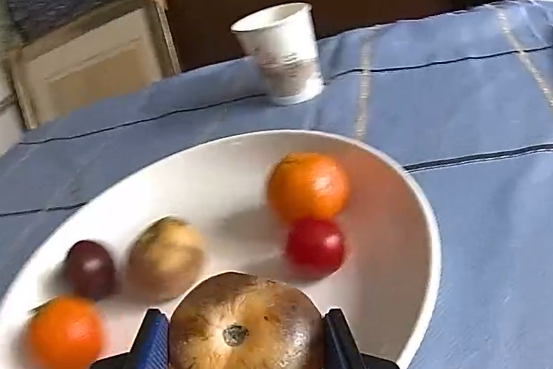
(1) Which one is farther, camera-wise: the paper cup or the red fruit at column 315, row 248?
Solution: the paper cup
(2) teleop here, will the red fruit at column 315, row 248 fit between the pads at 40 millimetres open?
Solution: yes
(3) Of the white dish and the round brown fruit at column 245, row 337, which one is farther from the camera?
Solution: the white dish
